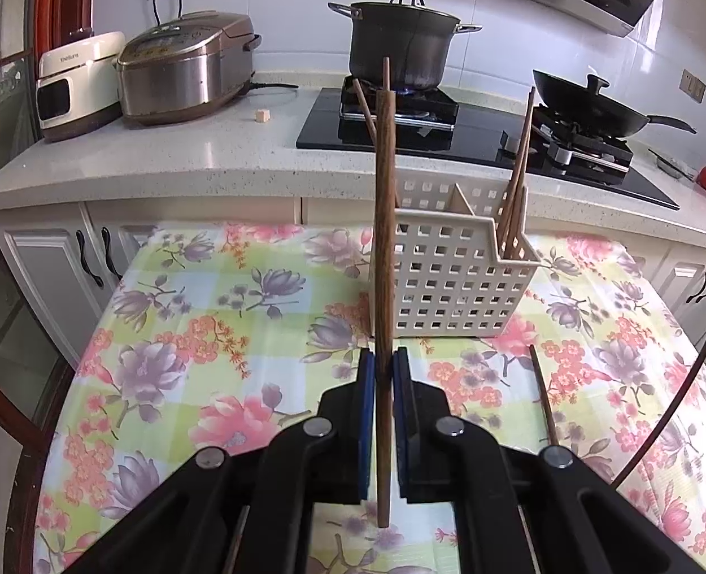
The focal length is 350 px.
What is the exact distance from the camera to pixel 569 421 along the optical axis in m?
0.27

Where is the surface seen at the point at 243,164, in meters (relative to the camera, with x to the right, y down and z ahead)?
(-0.142, -0.154, 0.410)

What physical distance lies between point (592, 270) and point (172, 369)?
1.928 feet

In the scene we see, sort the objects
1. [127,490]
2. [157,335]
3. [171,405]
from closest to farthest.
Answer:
[127,490], [171,405], [157,335]

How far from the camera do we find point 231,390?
289mm

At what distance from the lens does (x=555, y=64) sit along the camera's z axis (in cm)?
76.0

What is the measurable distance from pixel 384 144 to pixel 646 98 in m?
1.38

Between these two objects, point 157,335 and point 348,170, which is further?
point 348,170

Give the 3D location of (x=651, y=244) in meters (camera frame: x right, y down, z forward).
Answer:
(0.597, -0.080, 0.507)

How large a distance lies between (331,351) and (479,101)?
2.836 feet

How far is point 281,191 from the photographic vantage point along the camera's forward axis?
1.391 feet

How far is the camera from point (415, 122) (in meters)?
0.57

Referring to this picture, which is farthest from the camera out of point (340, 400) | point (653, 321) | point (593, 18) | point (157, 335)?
point (593, 18)

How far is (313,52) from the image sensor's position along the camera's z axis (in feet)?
2.58

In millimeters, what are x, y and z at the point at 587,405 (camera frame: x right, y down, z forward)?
(238, 127, 285)

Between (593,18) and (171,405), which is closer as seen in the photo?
(171,405)

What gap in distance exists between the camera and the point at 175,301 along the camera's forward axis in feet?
1.18

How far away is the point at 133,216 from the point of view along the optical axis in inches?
18.31

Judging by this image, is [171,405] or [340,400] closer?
[340,400]

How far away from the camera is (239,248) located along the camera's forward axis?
435 millimetres

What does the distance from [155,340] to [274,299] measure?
13.9cm

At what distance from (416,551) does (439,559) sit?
0.060ft

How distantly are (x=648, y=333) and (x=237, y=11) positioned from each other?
3.773 feet
